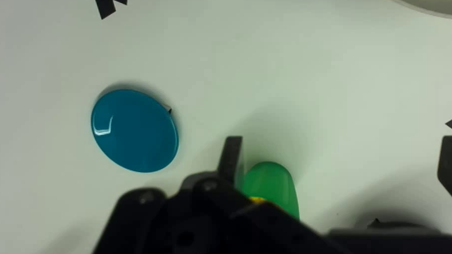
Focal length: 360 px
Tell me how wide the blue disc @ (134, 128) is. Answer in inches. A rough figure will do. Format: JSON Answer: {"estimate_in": 4}
